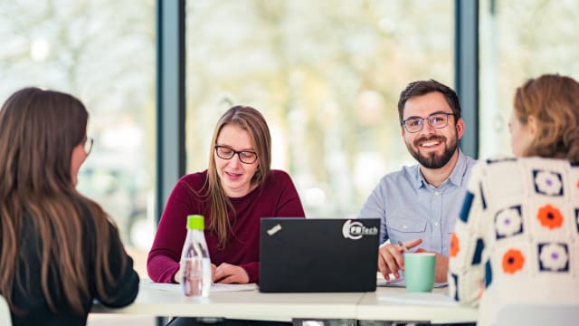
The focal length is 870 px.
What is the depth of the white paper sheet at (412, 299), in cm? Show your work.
Edges: (377, 298), (457, 303)
Physical size ≈ 21.5 cm
Size in the image = √((457 - 377)² + (303 - 298)²) = 80 px
Depth = focal length · physical size / size in the image = 870 · 21.5 / 80 = 233.8 cm
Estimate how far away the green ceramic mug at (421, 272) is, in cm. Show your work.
Edges: (419, 252), (419, 292)
Physical size ≈ 11.5 cm
Size in the image = 292 - 252 = 40 px
Depth = focal length · physical size / size in the image = 870 · 11.5 / 40 = 250.1 cm
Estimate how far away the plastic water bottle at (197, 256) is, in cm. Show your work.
Edges: (196, 214), (195, 297)
Physical size ≈ 23.4 cm
Size in the image = √((196 - 195)² + (297 - 214)²) = 83 px
Depth = focal length · physical size / size in the image = 870 · 23.4 / 83 = 245.3 cm
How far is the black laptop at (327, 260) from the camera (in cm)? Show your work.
Edges: (259, 255), (377, 255)
Physical size ≈ 32.8 cm
Size in the image = 377 - 259 = 118 px
Depth = focal length · physical size / size in the image = 870 · 32.8 / 118 = 241.8 cm
